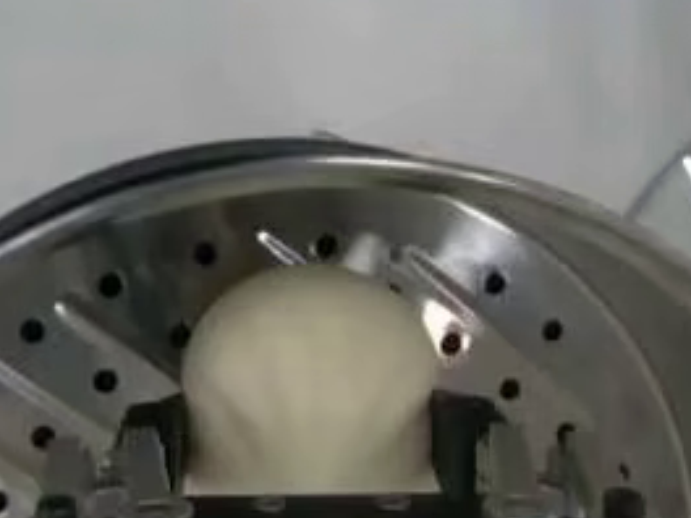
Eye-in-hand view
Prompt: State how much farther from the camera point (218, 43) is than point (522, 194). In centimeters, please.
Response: 19.7 cm

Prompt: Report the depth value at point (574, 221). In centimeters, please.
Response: 19.3 cm

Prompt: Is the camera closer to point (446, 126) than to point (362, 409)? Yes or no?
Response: no

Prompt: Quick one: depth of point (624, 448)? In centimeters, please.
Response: 28.3 cm

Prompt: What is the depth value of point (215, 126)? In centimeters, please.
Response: 38.7 cm

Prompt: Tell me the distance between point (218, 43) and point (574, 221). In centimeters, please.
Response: 23.5 cm

